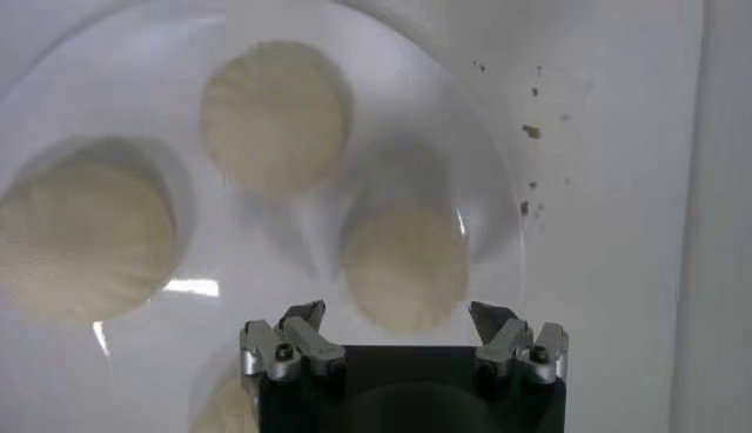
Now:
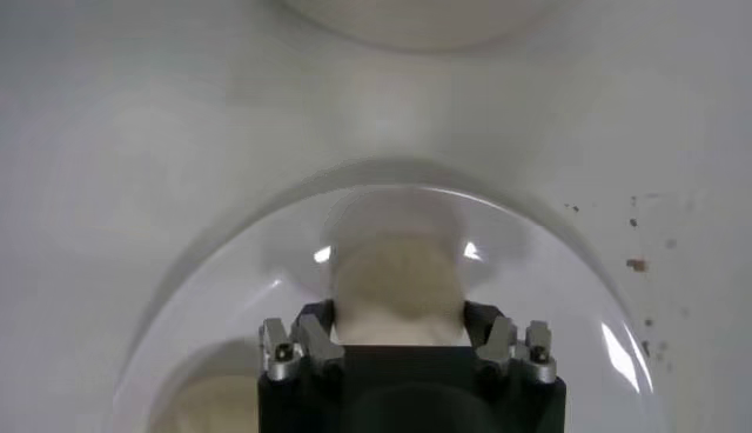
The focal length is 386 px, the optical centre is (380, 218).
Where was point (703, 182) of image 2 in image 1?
[605, 63]
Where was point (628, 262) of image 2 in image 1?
[523, 127]
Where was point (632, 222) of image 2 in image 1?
[534, 91]
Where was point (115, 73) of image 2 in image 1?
out of view
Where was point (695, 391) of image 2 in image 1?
[560, 250]
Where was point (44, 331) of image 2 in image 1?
out of view
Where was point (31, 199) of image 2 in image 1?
out of view
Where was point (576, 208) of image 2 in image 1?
[482, 68]
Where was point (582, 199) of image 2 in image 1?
[490, 60]
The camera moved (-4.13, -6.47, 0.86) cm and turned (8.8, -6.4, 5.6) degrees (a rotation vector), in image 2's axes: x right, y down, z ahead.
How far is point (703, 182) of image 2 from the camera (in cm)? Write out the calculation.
Same point in image 1: (605, 63)
Lens distortion: small
Corrected for the turn = (605, 63) rotated by (-8.8, 6.4, -5.6) degrees = (638, 97)
Shift in y = 97 - 182 = -85 px
Pixels from centre = 97 - 218 = -121 px
Depth = (focal length × move down - pixels from centre × move ahead) / shift = (386 × (-6.47) - (-121) × 0.86) / (-85) = (-2497.42 - (-104.06)) / (-85) = -2393.36 / (-85) = 28.2 cm
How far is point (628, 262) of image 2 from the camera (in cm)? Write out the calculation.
Same point in image 1: (523, 127)
Lens distortion: small
Corrected for the turn = (523, 127) rotated by (-8.8, 6.4, -5.6) degrees = (563, 169)
Shift in y = 169 - 262 = -93 px
Pixels from centre = 169 - 218 = -49 px
Depth = (focal length × move down - pixels from centre × move ahead) / shift = (386 × (-6.47) - (-49) × 0.86) / (-93) = (-2497.42 - (-42.14)) / (-93) = -2455.28 / (-93) = 26.4 cm
